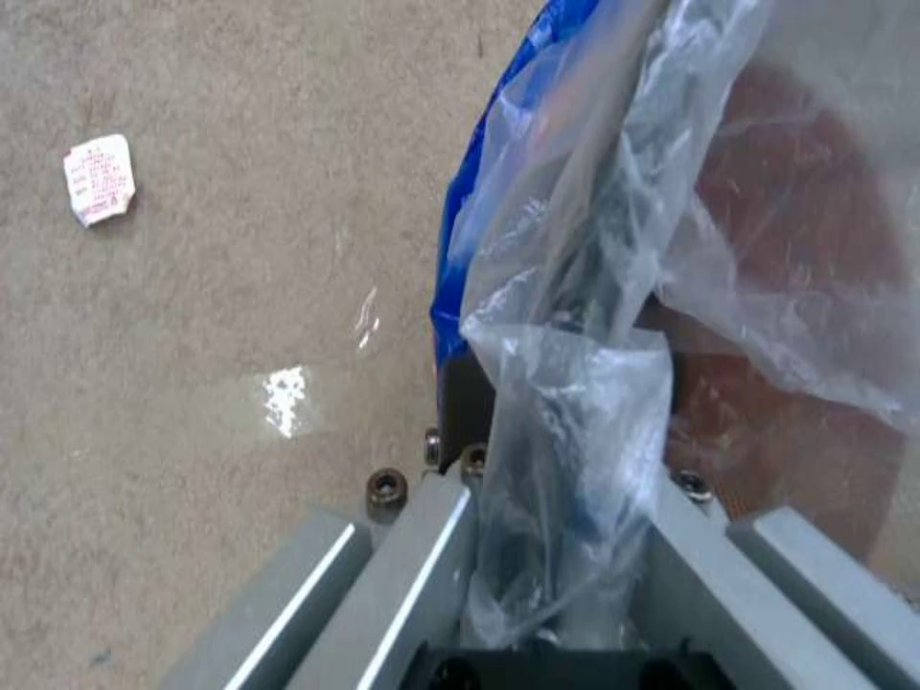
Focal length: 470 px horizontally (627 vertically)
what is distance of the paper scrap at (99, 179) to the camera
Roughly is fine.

Around 0.36 metres

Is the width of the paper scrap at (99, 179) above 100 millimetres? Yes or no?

No

